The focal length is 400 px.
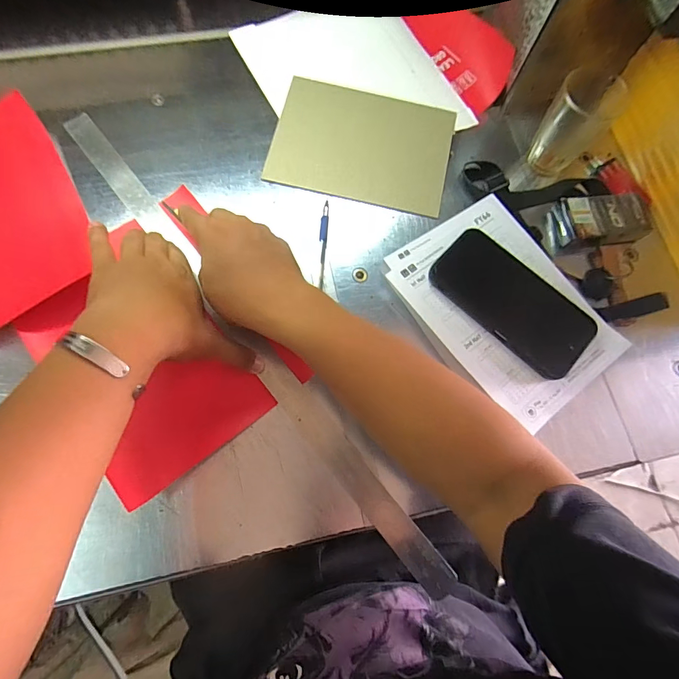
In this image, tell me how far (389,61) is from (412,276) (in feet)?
0.965

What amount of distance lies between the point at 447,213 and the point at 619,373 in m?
0.245

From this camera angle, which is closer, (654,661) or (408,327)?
(654,661)

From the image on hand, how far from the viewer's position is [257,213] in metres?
0.441

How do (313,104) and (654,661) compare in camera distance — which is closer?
(654,661)

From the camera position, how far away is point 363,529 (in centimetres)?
36.3

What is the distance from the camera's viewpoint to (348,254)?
0.438 meters

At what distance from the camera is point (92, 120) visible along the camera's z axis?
17.94 inches

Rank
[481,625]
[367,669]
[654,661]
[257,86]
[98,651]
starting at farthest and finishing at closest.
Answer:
[98,651] → [257,86] → [481,625] → [367,669] → [654,661]

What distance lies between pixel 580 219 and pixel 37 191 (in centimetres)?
58.5

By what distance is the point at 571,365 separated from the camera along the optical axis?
38.8 centimetres

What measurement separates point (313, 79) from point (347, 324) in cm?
35.3

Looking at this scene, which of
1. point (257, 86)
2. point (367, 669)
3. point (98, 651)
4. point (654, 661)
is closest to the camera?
point (654, 661)

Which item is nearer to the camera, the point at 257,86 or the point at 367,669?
the point at 367,669

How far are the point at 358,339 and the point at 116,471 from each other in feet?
0.754

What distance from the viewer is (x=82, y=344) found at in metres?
0.253

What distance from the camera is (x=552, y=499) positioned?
0.237 meters

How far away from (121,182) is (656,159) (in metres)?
0.598

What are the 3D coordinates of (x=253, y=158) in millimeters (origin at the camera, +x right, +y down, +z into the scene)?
(-99, -209, 460)

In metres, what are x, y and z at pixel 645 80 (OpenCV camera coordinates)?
(0.337, -0.285, 0.441)

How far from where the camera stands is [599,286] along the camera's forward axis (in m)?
0.443

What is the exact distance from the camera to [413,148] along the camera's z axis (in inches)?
18.96

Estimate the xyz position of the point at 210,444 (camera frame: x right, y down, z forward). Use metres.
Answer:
(-0.119, 0.096, 0.369)
